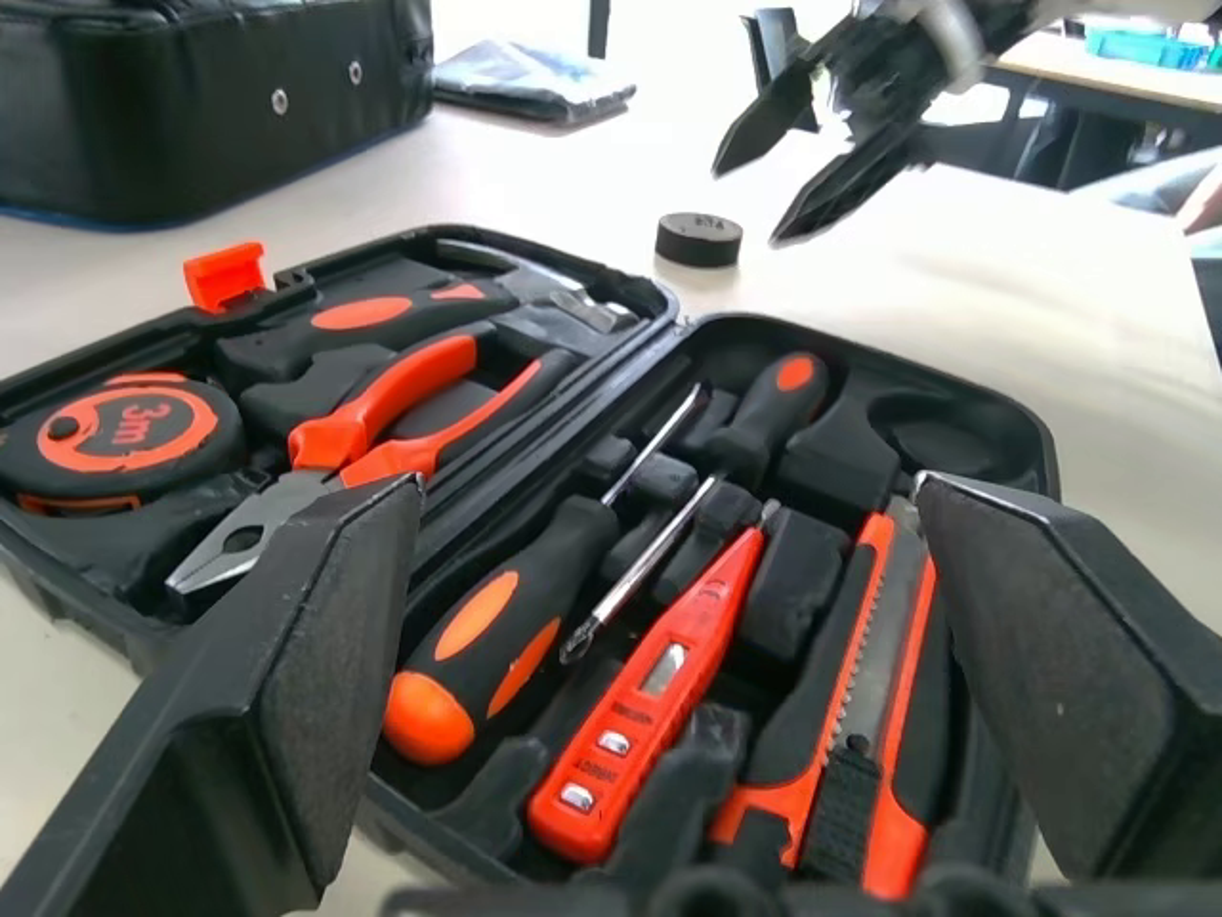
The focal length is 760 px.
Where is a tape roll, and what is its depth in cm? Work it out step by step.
Location: (699, 237)
Edges: (658, 235), (739, 245)
Size in pixels = √((739 − 658)² + (245 − 235)²) = 82 px
True size ≈ 4.3 cm
Depth = focal length × true size ÷ size in pixels = 760 × 4.3 ÷ 82 = 39.9 cm
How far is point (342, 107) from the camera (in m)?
0.464
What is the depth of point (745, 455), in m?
0.236
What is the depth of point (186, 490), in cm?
20.1
